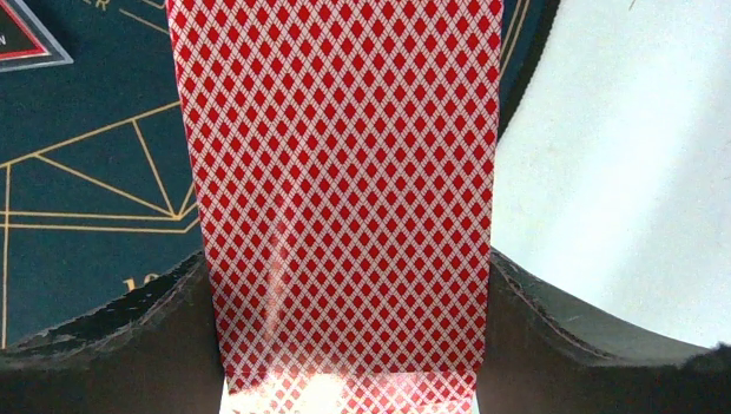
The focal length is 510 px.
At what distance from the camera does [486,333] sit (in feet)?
0.384

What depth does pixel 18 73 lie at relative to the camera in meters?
0.261

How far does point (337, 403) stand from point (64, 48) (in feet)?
0.801

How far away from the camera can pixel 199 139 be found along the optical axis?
101 mm

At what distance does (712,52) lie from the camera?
31.1 centimetres

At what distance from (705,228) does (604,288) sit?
77 mm

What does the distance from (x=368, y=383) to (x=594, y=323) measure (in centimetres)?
5.9

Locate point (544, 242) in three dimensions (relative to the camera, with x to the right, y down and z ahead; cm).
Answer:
(11.1, 2.2, 32.1)

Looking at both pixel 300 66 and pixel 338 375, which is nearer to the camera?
pixel 300 66

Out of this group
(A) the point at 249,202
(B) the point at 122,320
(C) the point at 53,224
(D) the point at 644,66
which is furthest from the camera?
(D) the point at 644,66

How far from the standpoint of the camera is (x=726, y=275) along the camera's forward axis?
342 mm

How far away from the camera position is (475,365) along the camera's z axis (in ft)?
0.398

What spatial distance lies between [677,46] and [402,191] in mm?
287

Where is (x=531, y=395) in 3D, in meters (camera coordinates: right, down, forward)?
(0.028, 0.032, 0.089)

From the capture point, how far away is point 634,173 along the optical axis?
32.0 cm

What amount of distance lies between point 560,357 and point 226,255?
6.9 centimetres

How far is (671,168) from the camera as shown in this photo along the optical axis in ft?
1.056

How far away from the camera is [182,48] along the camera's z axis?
0.095 m

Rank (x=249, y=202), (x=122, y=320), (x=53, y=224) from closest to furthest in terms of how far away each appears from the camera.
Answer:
(x=122, y=320), (x=249, y=202), (x=53, y=224)

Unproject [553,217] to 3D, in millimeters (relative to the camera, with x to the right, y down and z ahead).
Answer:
(116, 6, 318)

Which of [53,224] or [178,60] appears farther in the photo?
[53,224]

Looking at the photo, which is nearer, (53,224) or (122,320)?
(122,320)

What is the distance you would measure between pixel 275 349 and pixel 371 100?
62 millimetres
